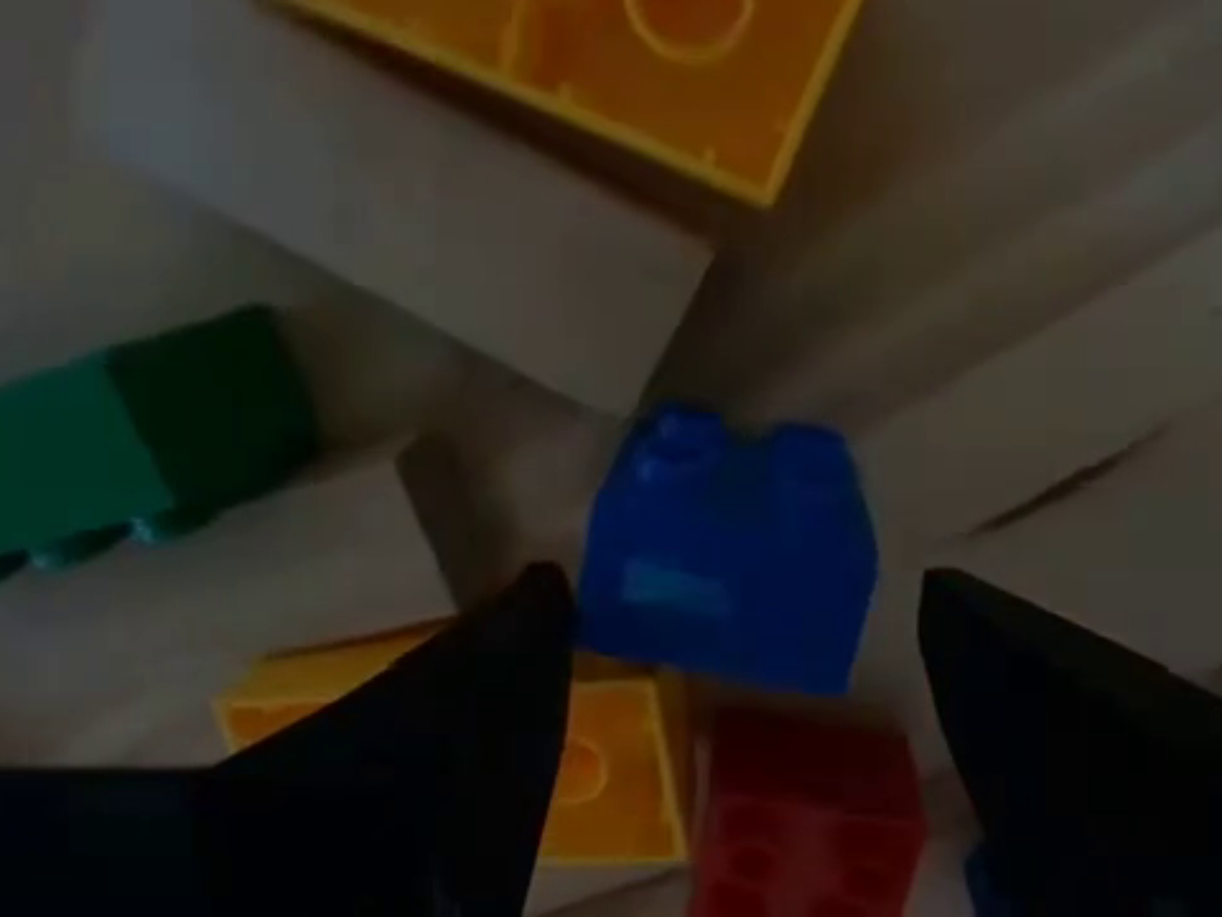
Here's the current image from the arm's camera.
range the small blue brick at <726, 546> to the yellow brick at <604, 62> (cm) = 5
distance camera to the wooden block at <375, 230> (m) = 0.10
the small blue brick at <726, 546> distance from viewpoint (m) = 0.09
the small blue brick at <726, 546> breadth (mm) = 32
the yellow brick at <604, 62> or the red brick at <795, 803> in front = yellow brick
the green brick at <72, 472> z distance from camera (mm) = 95
